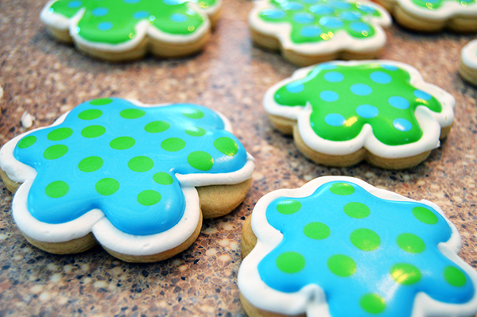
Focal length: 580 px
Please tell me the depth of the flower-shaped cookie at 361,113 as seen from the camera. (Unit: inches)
9.8 inches
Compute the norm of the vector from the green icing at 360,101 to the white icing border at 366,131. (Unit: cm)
1.6 centimetres
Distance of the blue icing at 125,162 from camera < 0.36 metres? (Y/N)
Y
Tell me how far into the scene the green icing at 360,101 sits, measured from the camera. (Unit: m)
0.253 metres
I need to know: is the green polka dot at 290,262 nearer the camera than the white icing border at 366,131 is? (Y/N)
Y
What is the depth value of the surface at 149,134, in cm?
23.3 centimetres
